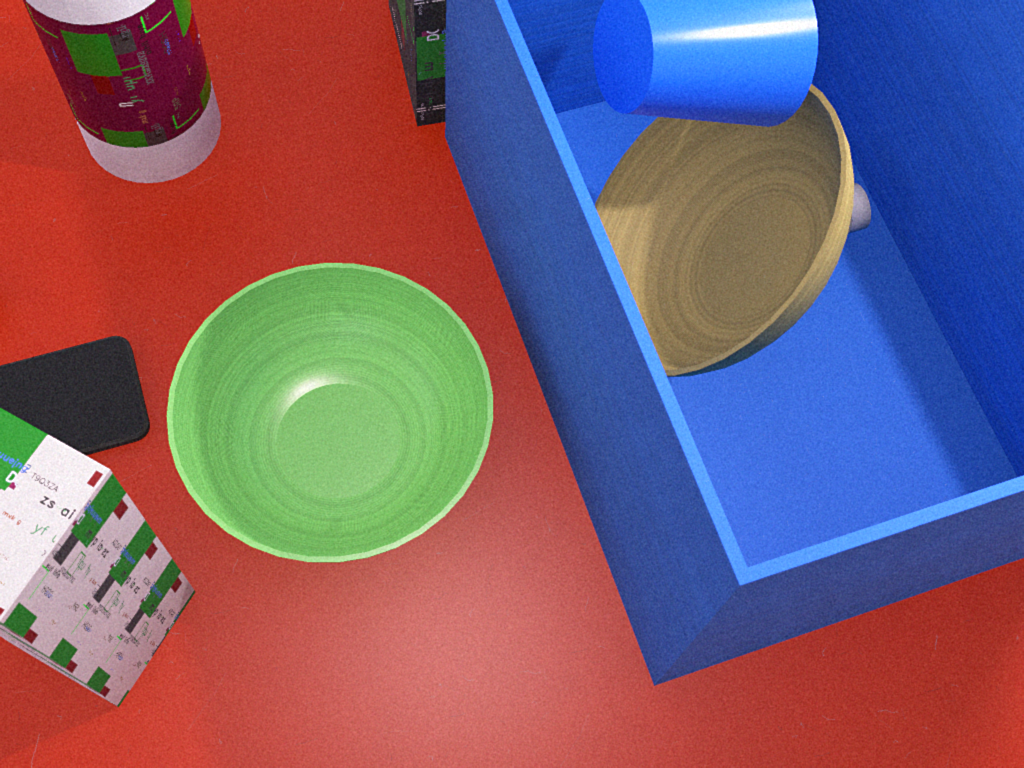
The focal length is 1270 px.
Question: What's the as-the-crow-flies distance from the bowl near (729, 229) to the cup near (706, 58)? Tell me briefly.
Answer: ~0.136 m

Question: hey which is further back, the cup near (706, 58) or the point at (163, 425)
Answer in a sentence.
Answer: It's the point at (163, 425).

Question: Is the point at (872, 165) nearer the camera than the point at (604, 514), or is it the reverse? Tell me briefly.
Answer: Should be the point at (604, 514).

